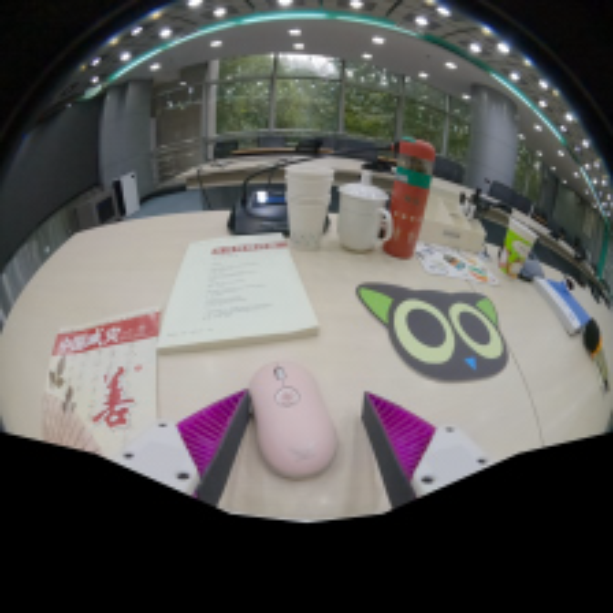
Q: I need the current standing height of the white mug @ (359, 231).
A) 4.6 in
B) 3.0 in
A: B)
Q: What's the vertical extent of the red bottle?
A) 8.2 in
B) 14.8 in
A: A)
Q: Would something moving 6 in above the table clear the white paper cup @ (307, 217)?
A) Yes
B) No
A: A)
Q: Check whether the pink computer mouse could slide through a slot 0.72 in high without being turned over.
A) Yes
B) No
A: B)
